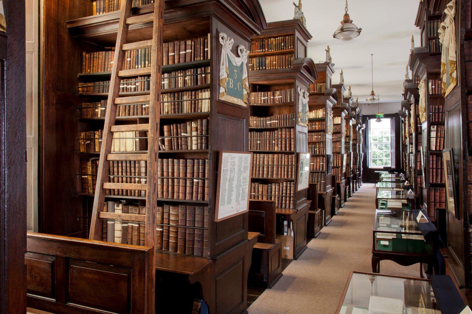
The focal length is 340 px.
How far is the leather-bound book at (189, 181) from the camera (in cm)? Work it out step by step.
Edges: (190, 159), (189, 199)
Real size ~ 37.0 cm
Apparent size = sqrt((190 - 189)**2 + (199 - 159)**2) = 40 px
Distance from the camera = focal length * real size / apparent size = 340 * 37.0 / 40 = 314.5 cm
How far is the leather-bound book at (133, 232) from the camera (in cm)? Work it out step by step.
Edges: (134, 222), (132, 244)
Real size ~ 21.0 cm
Apparent size = sqrt((134 - 132)**2 + (244 - 222)**2) = 22 px
Distance from the camera = focal length * real size / apparent size = 340 * 21.0 / 22 = 324.5 cm
